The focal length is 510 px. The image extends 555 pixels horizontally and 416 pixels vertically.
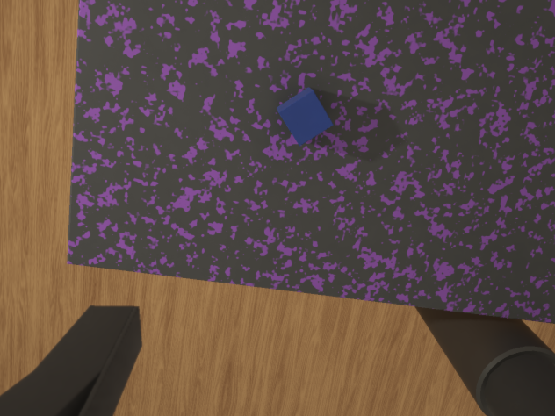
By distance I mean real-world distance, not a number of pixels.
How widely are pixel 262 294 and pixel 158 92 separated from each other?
3.109 ft

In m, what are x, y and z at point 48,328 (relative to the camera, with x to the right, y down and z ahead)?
(-0.583, 0.308, 1.291)

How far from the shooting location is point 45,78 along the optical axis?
1.11 metres

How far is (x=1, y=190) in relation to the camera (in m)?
1.18

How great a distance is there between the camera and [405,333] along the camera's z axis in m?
1.36

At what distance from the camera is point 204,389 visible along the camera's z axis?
1374mm

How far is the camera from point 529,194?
17.66 inches

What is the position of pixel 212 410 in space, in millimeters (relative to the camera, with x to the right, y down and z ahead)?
(-178, 558, 1396)

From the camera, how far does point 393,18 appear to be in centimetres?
39.7

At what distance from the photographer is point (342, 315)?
1.33 metres

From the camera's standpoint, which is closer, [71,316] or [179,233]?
[179,233]

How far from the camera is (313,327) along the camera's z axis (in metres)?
1.33

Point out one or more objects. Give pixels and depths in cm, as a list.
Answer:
- cube [305, 116]: 38.5 cm

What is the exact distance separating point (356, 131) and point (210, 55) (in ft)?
0.44

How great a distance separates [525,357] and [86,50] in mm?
467

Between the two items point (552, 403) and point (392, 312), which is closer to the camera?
point (552, 403)

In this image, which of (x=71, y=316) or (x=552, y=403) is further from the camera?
(x=71, y=316)

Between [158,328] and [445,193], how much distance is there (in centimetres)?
103.0
